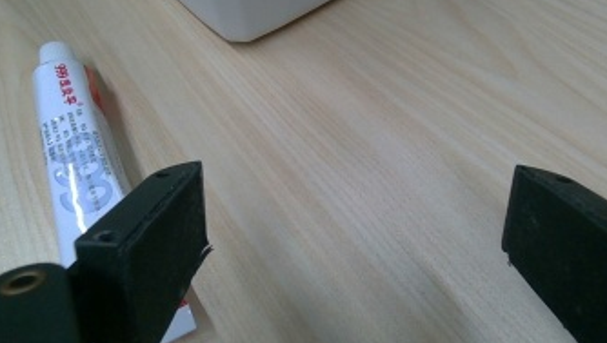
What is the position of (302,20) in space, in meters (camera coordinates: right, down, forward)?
(0.000, -0.075, 0.193)

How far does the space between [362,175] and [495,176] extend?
0.05 meters

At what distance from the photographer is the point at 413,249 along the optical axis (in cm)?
13.1

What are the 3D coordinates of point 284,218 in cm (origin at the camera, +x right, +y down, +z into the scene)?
(-0.7, 1.6, 13.9)

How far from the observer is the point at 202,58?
182 millimetres

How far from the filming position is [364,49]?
0.591ft

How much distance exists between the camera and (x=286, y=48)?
183 mm

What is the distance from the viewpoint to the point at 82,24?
0.20 metres

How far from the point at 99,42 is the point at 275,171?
11.8 centimetres

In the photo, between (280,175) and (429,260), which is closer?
(429,260)

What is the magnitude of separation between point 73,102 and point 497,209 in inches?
6.17

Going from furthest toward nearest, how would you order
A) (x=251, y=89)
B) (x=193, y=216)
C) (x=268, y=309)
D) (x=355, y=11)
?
(x=355, y=11) → (x=251, y=89) → (x=268, y=309) → (x=193, y=216)

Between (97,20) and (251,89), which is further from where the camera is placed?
(97,20)

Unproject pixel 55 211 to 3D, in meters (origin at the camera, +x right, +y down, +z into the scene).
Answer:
(-0.080, 0.013, 0.130)

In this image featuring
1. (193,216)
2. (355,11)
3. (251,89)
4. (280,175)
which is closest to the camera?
(193,216)

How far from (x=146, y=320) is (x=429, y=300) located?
0.281ft

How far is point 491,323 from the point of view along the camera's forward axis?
11.7 centimetres

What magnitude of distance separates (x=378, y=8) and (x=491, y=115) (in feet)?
0.26

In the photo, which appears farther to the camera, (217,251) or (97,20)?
(97,20)

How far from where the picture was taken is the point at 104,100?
0.17 metres

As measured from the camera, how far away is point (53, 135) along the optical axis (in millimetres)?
139

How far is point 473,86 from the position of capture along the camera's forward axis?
6.52 inches

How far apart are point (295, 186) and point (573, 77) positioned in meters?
0.13
